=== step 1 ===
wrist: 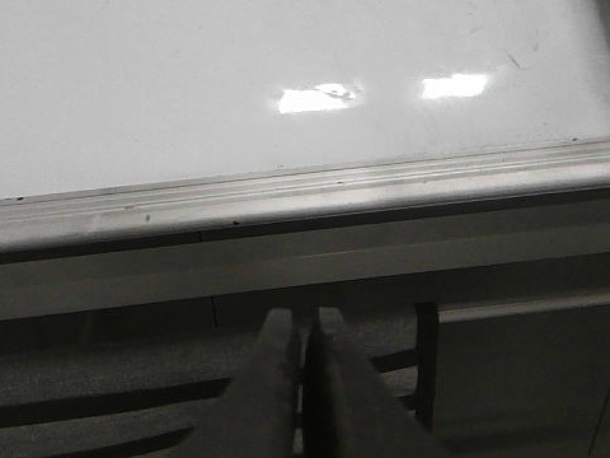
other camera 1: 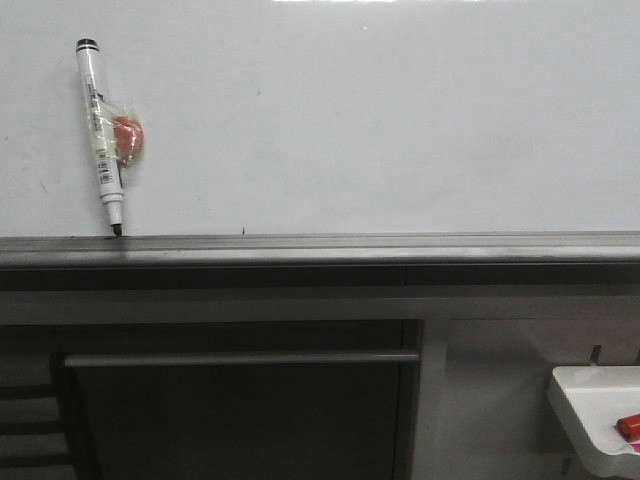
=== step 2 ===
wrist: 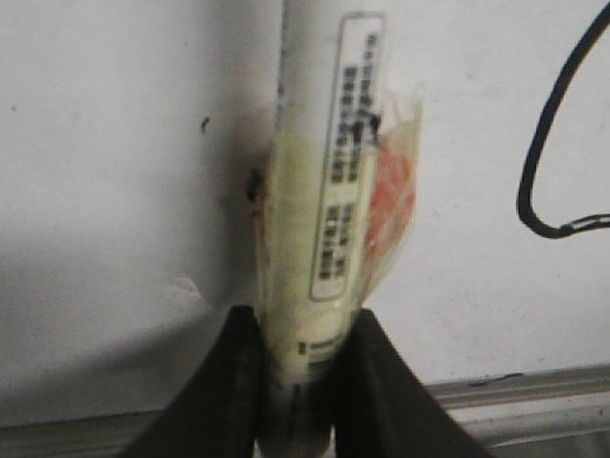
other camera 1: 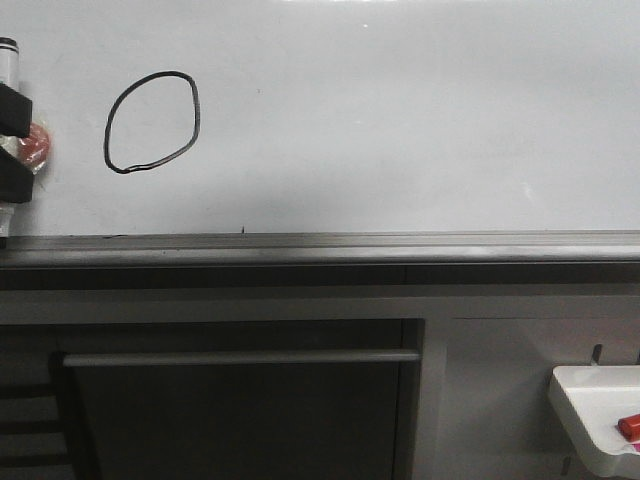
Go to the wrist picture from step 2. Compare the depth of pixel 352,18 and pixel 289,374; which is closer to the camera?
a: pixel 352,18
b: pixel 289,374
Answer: a
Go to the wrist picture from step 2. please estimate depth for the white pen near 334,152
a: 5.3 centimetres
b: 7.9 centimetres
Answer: b
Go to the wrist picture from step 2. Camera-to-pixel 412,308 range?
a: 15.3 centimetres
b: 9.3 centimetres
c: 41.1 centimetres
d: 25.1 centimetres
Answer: a
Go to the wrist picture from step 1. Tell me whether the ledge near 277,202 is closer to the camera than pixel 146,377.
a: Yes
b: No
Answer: a
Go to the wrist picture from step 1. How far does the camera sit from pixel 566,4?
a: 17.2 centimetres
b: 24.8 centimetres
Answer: b
